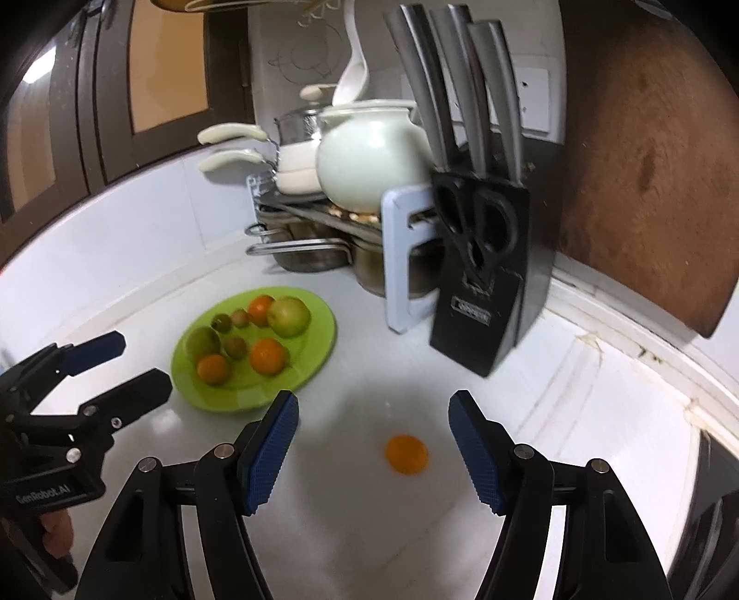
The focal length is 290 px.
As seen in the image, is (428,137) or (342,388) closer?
(428,137)

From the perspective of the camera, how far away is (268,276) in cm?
48.6

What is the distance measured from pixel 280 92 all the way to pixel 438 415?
622mm

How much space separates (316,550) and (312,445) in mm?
99

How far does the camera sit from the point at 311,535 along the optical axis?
16.8 cm

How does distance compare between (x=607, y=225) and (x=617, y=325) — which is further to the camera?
(x=617, y=325)

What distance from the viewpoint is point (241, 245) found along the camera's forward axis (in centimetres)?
54.7

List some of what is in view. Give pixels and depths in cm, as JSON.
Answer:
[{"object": "small orange fruit", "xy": [407, 454], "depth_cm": 19.9}, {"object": "counter", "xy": [347, 530], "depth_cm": 17.2}]

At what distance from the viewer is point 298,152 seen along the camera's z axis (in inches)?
14.65

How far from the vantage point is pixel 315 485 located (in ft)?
0.668

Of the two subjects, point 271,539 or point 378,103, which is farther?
point 378,103

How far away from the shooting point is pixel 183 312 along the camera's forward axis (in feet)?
1.364

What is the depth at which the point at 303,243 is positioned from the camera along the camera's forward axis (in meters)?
0.417

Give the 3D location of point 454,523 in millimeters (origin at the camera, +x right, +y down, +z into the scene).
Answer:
(62, 157, 170)

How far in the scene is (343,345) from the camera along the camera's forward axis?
1.109 feet

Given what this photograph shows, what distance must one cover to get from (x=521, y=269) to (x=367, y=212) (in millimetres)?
175

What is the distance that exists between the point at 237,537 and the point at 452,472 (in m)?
0.206

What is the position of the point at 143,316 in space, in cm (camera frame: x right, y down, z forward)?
(-44.0, -0.1, 41.6)
